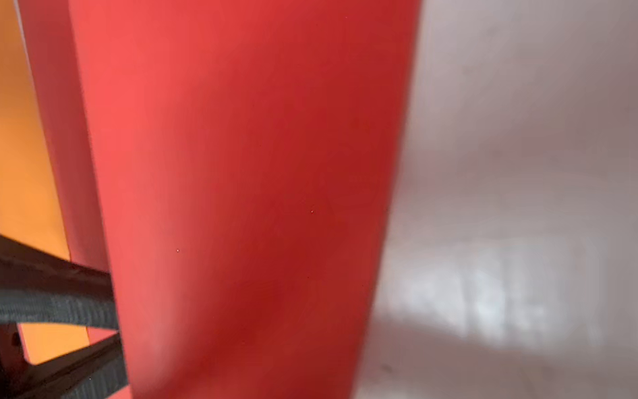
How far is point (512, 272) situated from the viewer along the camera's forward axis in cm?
6.8

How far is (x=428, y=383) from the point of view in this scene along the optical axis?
81 mm

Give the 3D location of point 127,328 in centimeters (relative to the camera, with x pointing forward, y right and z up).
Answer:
(8.6, -3.9, -2.5)

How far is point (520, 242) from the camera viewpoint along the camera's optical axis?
6.6 cm

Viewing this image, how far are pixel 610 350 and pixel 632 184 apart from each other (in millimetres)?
19

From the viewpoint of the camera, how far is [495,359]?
73 millimetres

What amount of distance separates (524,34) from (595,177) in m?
0.017

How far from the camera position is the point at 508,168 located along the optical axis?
6.5 cm

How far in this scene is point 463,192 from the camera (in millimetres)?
69

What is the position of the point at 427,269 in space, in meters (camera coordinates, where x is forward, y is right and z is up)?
(0.076, 0.016, -0.010)

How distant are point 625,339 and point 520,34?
0.035 meters

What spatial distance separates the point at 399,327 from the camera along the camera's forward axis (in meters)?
0.083

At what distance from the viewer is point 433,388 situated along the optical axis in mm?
81

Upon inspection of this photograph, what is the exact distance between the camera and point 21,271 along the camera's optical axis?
0.376ft

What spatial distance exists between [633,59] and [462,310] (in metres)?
0.036

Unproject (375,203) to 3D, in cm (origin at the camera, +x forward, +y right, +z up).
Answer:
(7.7, 0.8, -0.1)
